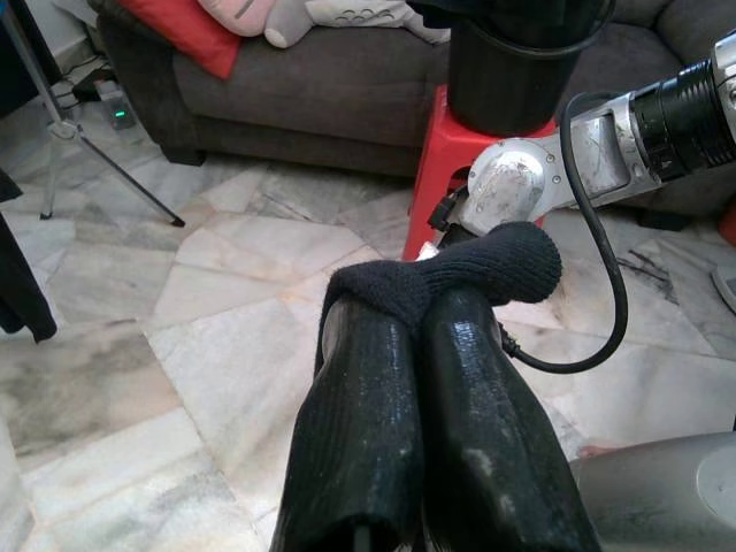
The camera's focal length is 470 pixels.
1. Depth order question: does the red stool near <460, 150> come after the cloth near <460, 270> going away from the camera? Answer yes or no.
yes
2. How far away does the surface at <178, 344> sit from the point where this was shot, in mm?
The depth is 1071 mm.
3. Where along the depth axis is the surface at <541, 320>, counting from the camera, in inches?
Depth: 45.0 in.
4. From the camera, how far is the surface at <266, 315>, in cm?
115.8 cm from the camera.
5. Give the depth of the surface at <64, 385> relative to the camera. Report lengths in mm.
Roughly 976 mm from the viewpoint.
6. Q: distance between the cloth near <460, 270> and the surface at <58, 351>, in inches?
I get 47.2 in.
